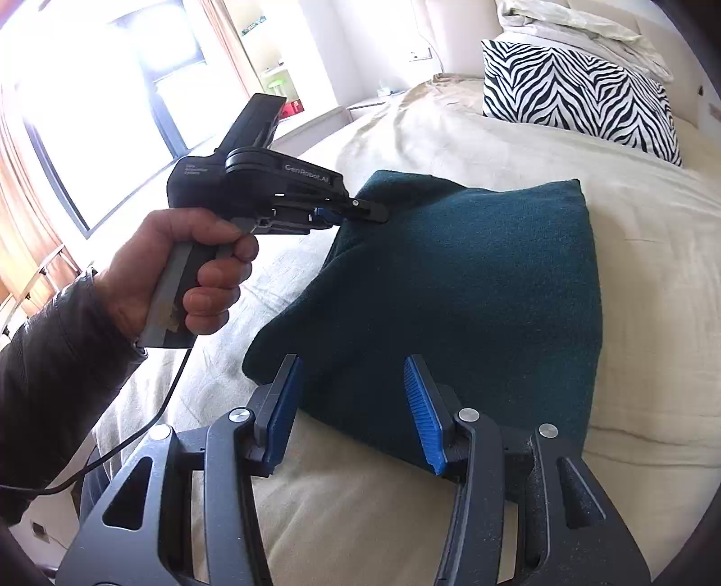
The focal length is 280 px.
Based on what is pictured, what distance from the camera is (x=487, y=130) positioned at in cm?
52.7

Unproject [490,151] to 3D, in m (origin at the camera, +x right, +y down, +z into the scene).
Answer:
(0.265, -0.275, 0.443)

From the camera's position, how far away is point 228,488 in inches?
1.84

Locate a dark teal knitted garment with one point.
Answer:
(459, 288)

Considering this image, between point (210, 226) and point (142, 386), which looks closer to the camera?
point (210, 226)

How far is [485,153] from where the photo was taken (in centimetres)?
44.3

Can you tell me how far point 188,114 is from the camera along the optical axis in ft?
5.282

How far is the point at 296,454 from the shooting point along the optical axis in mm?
190

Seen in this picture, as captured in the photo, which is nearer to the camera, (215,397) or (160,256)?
(160,256)

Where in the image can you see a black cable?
[130, 439]

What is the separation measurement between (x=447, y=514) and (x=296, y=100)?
2.494m

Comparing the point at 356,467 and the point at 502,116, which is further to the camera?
the point at 502,116

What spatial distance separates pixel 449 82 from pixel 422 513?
1773mm

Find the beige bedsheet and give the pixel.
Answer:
(653, 252)

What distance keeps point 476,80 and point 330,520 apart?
1.870m

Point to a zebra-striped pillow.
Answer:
[581,85]

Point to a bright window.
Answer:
[90,90]

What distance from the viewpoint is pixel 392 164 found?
486mm

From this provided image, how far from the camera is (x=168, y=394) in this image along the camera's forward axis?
259mm

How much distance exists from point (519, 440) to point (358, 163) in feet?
1.848

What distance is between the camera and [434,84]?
3.804 ft

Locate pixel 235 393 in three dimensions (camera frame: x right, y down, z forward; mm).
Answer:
(-119, 101, 247)
